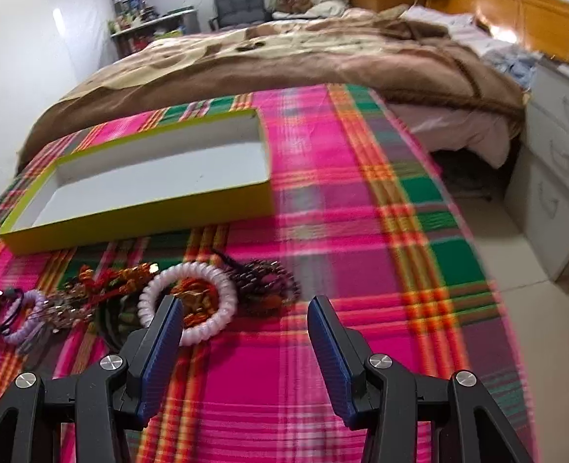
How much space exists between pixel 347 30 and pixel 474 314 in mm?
1239

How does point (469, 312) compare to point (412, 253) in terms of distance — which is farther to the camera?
point (412, 253)

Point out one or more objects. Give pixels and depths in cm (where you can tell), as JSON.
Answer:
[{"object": "yellow box", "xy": [147, 212], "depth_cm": 20.7}, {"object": "white spiral bracelet", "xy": [191, 306]}]

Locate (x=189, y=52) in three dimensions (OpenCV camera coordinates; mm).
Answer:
(-342, -685, 970)

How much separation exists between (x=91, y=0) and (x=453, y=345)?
297.9cm

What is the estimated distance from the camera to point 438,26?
3.272ft

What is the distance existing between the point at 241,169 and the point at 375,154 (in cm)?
13.0

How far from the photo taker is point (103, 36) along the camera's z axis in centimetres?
186.5

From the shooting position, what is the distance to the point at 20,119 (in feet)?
3.740

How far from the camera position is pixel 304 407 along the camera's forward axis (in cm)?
12.9

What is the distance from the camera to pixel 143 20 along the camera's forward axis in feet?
6.694

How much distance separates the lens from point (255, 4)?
2.130m

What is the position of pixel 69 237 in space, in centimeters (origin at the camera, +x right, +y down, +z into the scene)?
(-18.2, 0.6, 21.1)

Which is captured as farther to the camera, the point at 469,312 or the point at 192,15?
the point at 192,15

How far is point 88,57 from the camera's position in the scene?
1711 millimetres

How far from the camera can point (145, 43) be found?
2133 mm

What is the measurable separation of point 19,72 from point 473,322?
210.8 cm

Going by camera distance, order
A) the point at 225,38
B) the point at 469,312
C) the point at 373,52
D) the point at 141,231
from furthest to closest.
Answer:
the point at 225,38 → the point at 373,52 → the point at 141,231 → the point at 469,312
